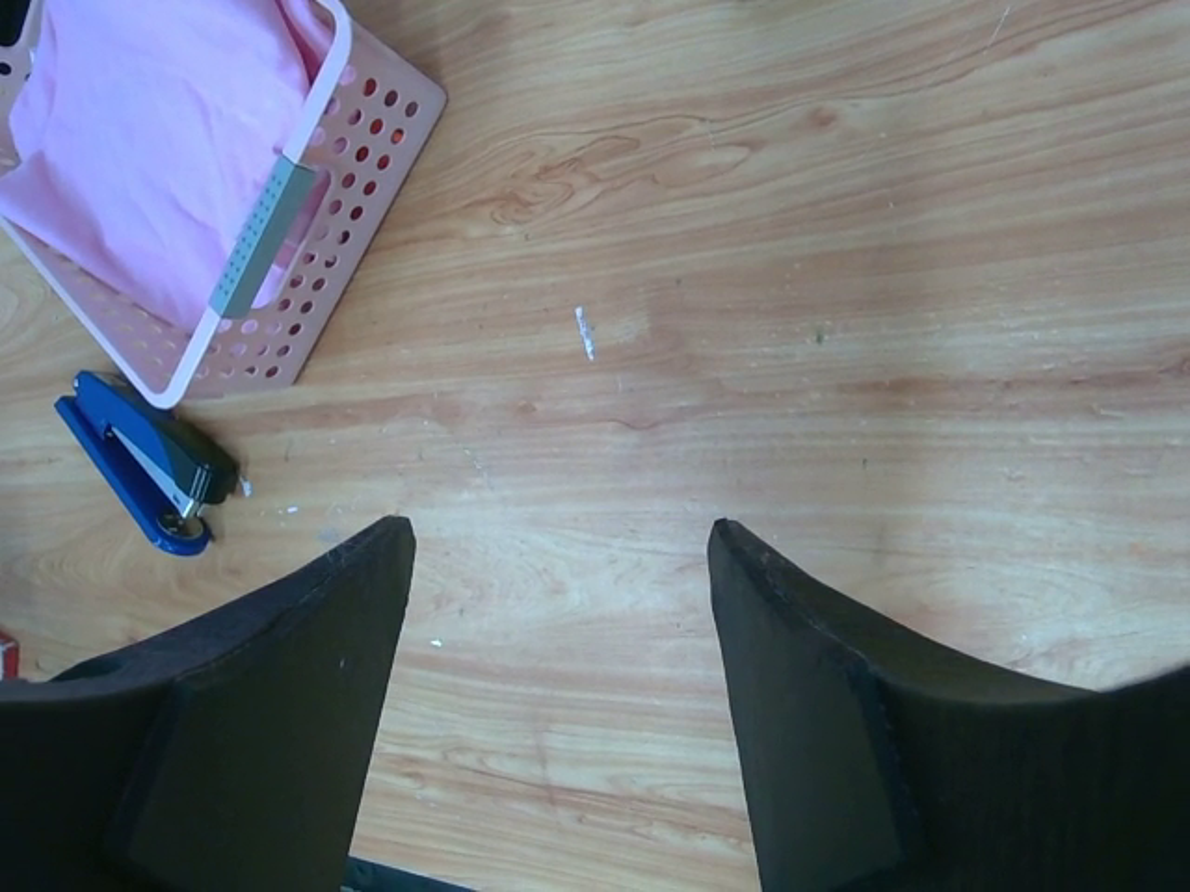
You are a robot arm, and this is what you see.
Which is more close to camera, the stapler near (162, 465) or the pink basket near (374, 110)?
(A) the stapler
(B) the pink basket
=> (B)
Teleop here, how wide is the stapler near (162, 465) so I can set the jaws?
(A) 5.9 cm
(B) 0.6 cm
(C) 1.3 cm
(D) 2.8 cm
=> (A)
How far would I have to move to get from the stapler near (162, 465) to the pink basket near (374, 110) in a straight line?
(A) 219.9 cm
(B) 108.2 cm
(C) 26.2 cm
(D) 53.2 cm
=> (C)
